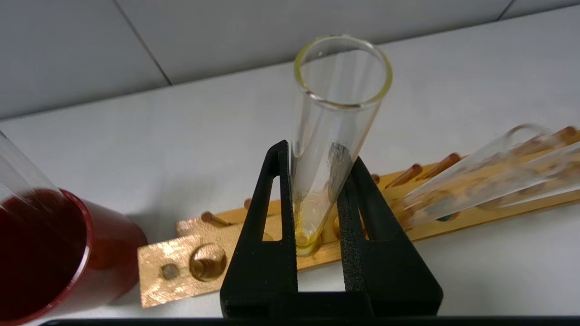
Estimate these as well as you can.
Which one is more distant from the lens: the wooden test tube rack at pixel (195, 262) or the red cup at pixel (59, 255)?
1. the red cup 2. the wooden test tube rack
1
